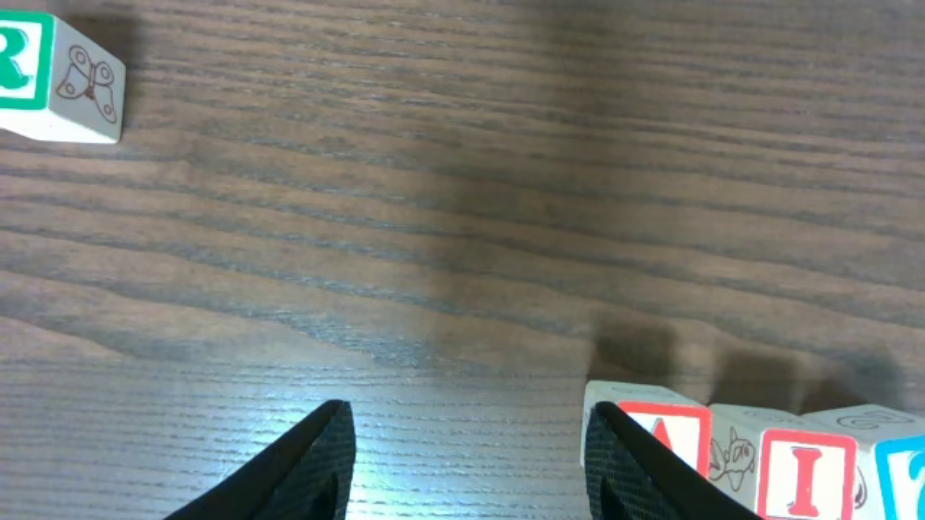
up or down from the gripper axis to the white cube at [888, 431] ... down
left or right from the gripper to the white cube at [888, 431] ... right
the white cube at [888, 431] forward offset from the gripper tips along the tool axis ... 3.6 cm
